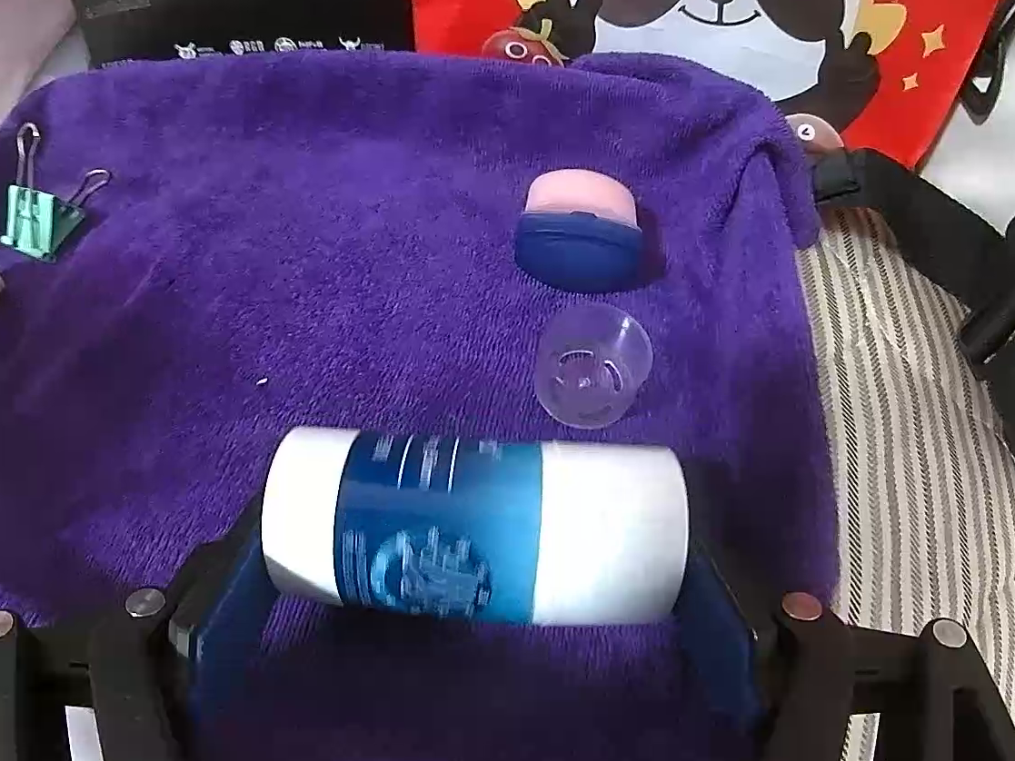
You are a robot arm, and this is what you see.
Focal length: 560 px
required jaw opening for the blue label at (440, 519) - 3.4 centimetres.
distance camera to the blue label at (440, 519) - 8.7 centimetres.
